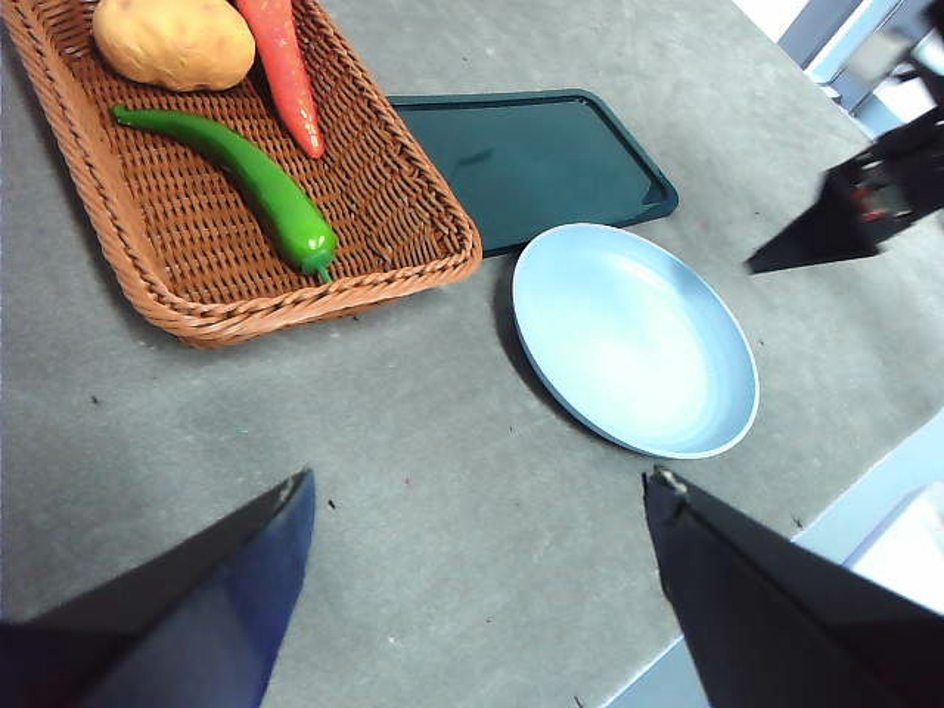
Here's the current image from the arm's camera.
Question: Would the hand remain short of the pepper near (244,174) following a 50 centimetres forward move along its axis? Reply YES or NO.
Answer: NO

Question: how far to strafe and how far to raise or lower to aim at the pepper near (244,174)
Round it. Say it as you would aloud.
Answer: Fourteen centimetres left, then three centimetres up

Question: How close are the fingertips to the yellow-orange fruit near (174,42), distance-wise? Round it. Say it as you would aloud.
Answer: Thirty-nine centimetres

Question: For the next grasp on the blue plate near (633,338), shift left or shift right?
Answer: Right

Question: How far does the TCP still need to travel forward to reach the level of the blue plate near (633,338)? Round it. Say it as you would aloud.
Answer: Thirty-five centimetres

